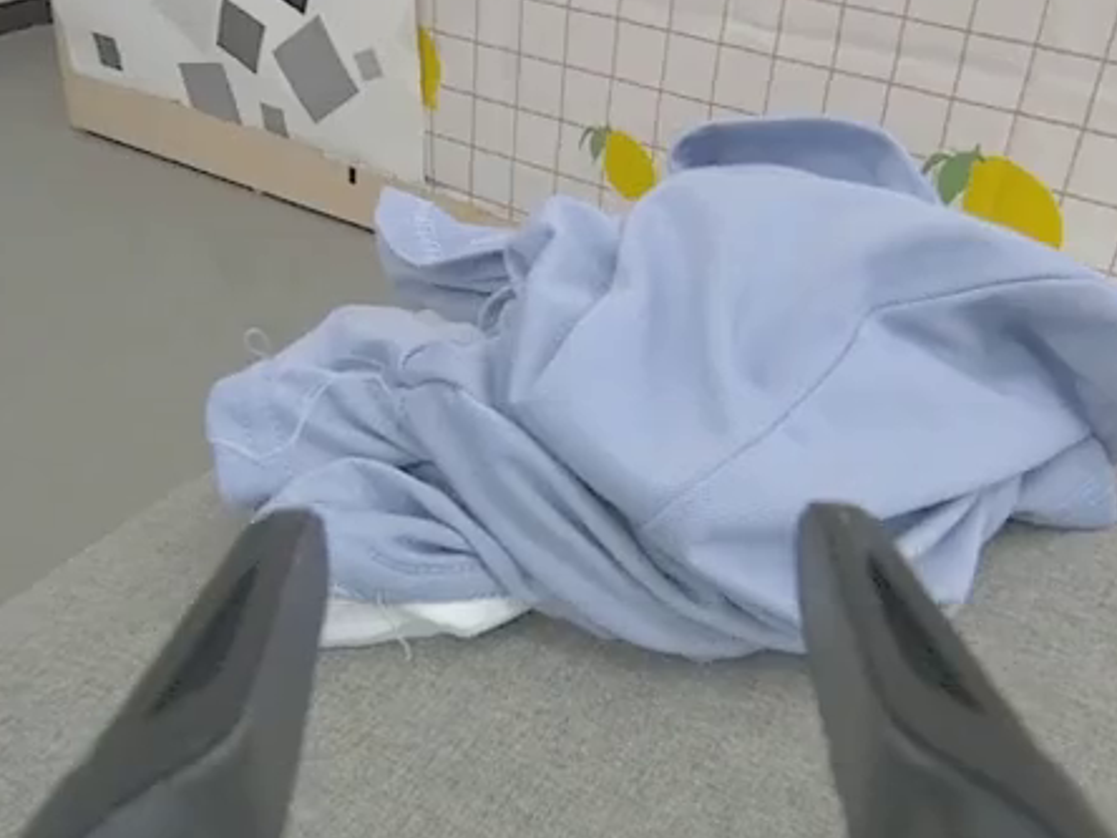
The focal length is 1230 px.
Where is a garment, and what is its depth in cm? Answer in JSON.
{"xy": [723, 356], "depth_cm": 29.8}
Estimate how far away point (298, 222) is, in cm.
142.0
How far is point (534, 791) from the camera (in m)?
0.273
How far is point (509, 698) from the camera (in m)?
0.296
